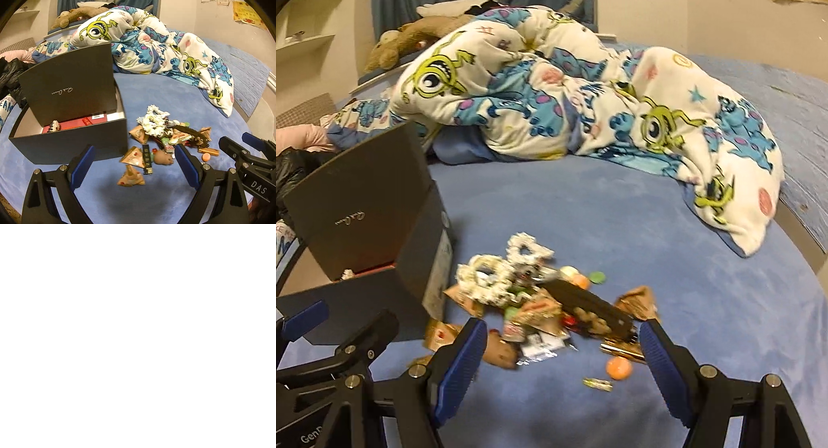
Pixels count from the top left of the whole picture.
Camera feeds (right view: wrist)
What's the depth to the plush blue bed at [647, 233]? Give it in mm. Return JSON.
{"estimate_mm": 389}
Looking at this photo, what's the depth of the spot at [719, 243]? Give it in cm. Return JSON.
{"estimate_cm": 34.8}
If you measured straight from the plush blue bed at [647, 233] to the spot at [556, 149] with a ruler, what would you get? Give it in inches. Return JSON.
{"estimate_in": 15.5}
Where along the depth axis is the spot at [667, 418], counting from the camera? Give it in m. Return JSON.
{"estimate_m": 0.163}
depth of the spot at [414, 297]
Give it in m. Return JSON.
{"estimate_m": 0.221}
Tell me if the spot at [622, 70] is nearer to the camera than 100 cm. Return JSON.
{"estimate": true}
